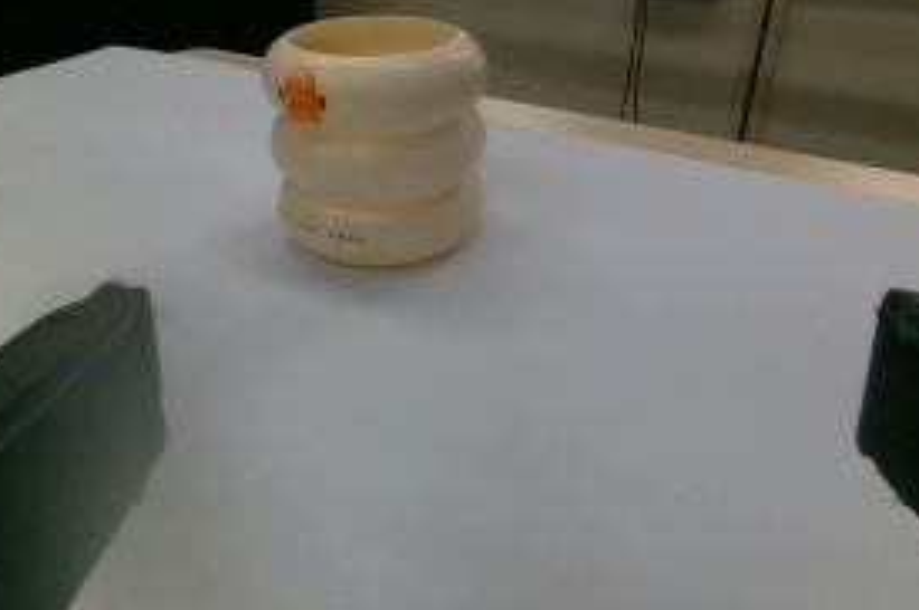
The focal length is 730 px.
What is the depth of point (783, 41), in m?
1.418
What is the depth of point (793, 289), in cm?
32.9
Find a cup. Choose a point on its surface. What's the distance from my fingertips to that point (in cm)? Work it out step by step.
Where the fingertips would meet: pixel (502, 319), depth ≈ 11.2 cm
Cup: pixel (373, 78), depth ≈ 29.7 cm
Forward = object depth − fingertip depth = 29.7 − 11.2 = 18.5 cm
Right of the fingertips ≈ -3.7 cm
Down from the fingertips ≈ -8.4 cm
Straight-line distance = √(forward² + right² + down²) = √(18.5² + (-3.7)² + (-8.4)²) = 20.7 cm
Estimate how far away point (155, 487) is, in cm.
23.1
